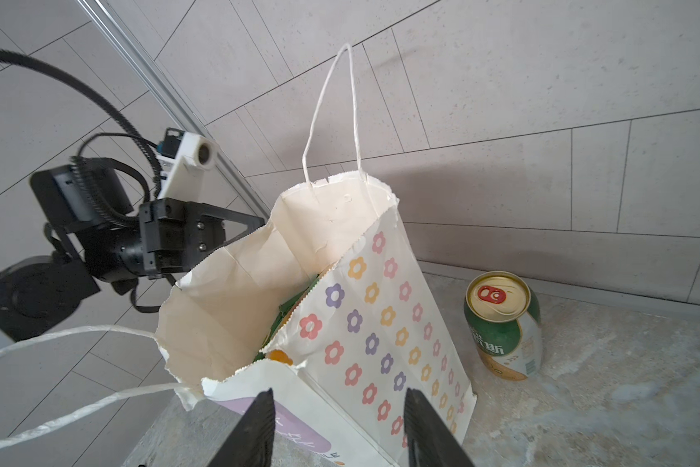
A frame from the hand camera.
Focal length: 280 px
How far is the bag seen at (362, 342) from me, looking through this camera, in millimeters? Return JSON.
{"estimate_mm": 170}
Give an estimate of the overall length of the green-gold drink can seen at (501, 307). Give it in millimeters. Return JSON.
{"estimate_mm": 115}
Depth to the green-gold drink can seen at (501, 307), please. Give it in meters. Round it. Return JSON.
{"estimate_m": 0.26}
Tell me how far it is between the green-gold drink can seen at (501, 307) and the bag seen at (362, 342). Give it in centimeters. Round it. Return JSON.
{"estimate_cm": 16}
